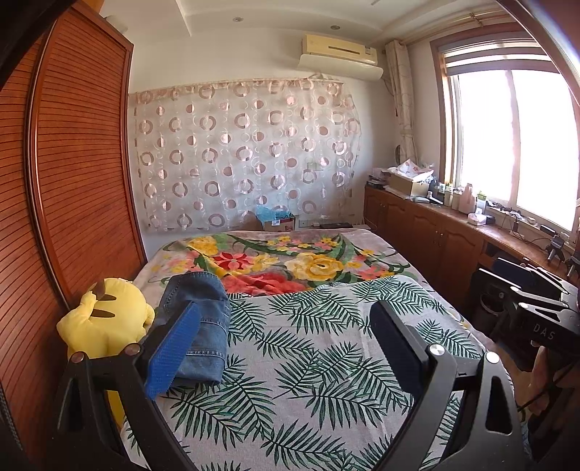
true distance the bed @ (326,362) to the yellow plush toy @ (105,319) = 22.8 inches
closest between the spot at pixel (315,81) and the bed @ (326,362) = The bed @ (326,362)
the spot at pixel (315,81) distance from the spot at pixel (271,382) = 89.4 inches
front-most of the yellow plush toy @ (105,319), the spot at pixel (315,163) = The yellow plush toy @ (105,319)
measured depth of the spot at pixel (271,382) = 11.6 inches
